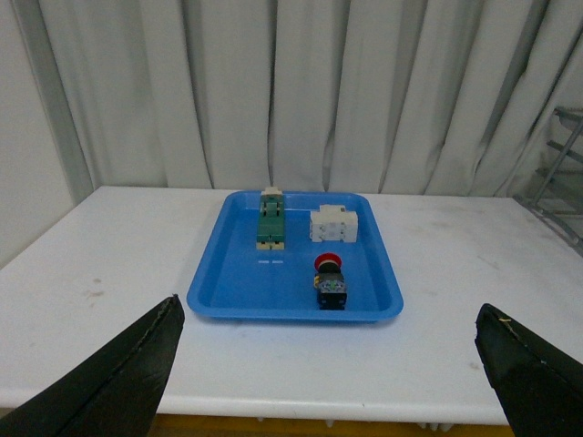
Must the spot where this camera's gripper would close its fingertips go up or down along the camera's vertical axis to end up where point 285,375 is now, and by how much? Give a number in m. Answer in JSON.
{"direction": "down", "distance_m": 0.141}

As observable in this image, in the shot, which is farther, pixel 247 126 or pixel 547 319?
pixel 247 126

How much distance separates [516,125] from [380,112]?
250mm

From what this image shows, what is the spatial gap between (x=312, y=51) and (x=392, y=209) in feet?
1.060

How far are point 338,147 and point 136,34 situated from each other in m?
0.401

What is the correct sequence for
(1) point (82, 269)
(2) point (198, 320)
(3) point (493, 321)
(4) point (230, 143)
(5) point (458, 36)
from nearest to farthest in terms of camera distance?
(3) point (493, 321)
(2) point (198, 320)
(1) point (82, 269)
(5) point (458, 36)
(4) point (230, 143)

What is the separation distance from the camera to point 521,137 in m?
0.668

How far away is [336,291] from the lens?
447 mm

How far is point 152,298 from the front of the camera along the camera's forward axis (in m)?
0.485

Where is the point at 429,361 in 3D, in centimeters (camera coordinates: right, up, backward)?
(15.5, -15.5, -40.5)

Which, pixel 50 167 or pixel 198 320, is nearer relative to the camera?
pixel 198 320

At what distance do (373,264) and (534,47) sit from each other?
45.1cm

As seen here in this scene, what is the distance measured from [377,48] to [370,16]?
50 mm

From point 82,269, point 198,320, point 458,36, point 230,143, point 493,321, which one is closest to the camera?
point 493,321

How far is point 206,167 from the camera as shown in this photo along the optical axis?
744mm

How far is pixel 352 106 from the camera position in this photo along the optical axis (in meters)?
0.654

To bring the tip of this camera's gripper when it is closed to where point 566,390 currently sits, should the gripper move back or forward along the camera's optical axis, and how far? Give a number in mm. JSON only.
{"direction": "back", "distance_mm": 31}

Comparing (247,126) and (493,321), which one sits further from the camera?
(247,126)

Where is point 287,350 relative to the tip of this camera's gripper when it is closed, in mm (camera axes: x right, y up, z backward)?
(-13, -124, -315)

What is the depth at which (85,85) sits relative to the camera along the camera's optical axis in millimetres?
654

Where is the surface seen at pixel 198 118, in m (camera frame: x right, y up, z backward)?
(-0.178, 0.201, -0.692)

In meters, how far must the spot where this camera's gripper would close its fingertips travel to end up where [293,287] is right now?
0.406

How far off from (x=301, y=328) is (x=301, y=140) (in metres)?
0.384

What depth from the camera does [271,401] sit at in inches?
14.20

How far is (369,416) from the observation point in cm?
35.7

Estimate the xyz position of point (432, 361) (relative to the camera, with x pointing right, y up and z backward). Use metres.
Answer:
(0.158, -0.155, -0.405)

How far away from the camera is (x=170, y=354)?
9.3 cm
